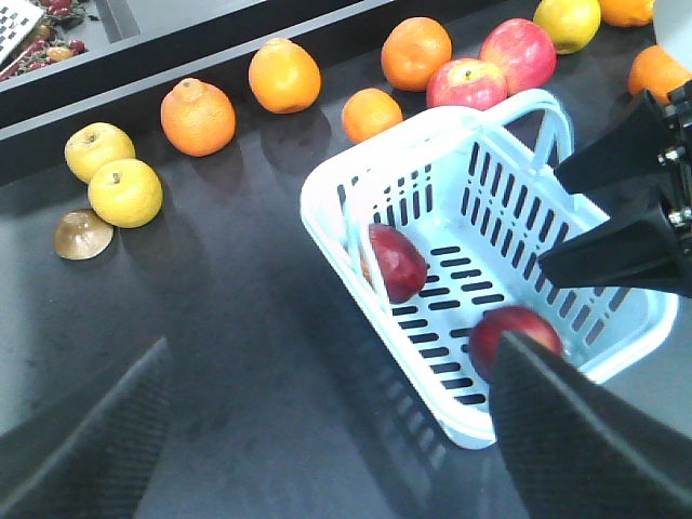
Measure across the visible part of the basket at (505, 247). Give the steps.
True span ≈ 19.9 cm
Edges: (373, 327), (588, 198)
Span in the image = √((588 - 373)² + (327 - 198)²) = 251 px
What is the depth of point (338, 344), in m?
0.545
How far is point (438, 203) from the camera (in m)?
0.592
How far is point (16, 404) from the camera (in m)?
0.550
